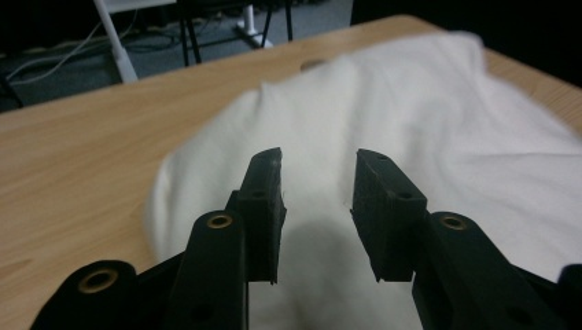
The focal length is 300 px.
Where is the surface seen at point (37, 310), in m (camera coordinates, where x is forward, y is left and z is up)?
(0.172, 0.147, -0.084)

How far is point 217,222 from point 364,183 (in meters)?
0.048

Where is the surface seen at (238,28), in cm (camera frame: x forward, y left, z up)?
(187.4, 33.5, 86.5)

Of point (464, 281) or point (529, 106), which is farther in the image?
point (529, 106)

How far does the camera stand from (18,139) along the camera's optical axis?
0.900 feet

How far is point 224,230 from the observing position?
7.0 cm

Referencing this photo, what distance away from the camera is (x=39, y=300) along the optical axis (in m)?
0.176

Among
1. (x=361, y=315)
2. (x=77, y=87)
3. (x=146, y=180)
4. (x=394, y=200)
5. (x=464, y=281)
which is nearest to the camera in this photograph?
(x=464, y=281)

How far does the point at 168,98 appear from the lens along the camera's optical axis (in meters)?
0.326

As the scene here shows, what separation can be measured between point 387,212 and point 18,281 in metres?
0.229

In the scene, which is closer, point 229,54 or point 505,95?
point 505,95

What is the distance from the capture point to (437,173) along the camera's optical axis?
0.760 ft

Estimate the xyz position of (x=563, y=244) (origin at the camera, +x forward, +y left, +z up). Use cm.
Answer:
(19.3, -17.8, -5.1)

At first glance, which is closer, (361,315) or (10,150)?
(361,315)

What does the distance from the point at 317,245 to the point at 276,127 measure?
0.358ft

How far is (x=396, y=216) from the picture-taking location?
2.99 inches

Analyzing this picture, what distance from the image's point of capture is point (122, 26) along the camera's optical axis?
1.765m

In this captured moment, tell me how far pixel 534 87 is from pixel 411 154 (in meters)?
0.238

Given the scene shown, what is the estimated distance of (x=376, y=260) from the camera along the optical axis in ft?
0.284

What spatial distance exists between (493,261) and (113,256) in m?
0.214

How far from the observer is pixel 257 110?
26.8 cm

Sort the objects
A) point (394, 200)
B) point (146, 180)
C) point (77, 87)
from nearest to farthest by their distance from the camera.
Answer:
point (394, 200), point (146, 180), point (77, 87)

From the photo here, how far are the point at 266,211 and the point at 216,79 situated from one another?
1.021 ft
